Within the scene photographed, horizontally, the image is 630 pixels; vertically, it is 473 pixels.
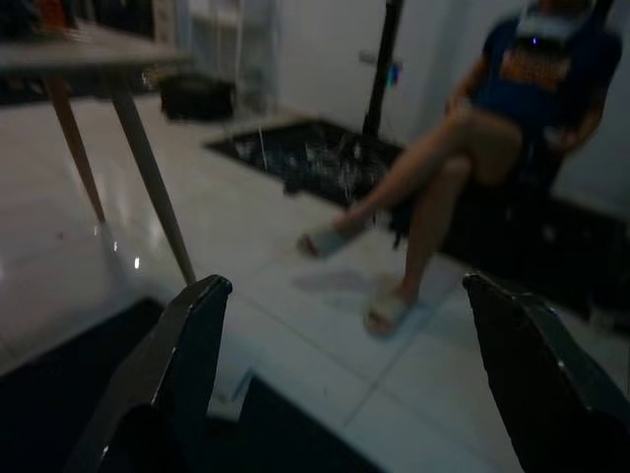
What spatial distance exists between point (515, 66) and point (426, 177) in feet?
1.702

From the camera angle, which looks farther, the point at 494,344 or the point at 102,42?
the point at 102,42

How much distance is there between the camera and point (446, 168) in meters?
1.066

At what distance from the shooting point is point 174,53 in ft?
2.674

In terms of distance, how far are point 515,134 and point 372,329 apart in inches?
27.16

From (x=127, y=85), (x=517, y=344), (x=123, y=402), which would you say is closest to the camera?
(x=123, y=402)

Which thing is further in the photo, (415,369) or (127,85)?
(415,369)

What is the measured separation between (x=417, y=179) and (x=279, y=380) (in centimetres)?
63.1

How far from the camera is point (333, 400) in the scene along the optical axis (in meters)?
0.919

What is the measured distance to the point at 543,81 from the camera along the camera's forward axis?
1197 mm

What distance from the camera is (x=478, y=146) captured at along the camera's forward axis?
42.33 inches

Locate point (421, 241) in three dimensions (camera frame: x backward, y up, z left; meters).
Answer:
(-1.144, -0.014, -0.300)

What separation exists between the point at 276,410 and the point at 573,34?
1.327 meters

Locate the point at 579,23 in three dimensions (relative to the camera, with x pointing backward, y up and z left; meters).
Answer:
(-1.158, 0.631, -0.772)

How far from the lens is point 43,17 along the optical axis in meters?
0.792

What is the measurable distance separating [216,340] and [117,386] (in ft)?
0.098

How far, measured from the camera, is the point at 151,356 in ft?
0.238

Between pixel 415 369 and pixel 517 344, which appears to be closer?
pixel 517 344

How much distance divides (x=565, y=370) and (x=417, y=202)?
1.102m

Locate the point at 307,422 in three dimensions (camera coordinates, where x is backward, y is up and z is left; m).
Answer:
(-0.866, -0.404, 0.022)

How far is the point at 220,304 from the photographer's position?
0.099 metres

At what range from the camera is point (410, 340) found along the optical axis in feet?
3.658

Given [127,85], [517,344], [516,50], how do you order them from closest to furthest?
[517,344] < [127,85] < [516,50]
